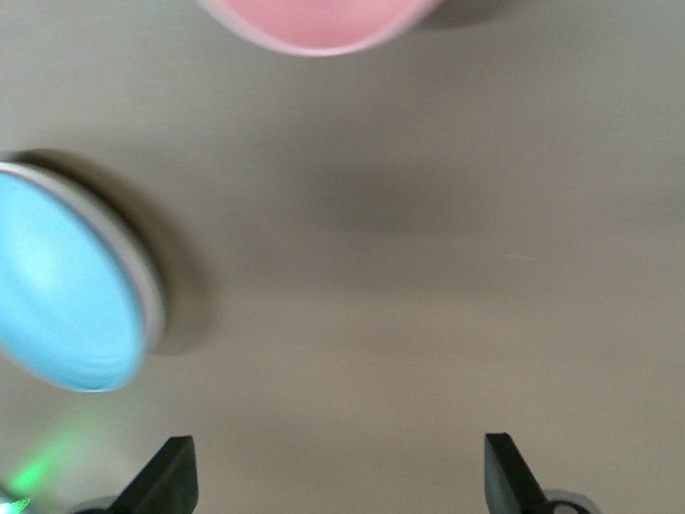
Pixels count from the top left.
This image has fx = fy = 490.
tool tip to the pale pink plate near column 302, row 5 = 203 mm
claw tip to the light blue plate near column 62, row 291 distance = 363 mm
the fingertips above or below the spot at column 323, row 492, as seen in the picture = above
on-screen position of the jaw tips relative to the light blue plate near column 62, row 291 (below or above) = below
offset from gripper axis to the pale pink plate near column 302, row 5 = 24 mm to the left, then 176 mm up
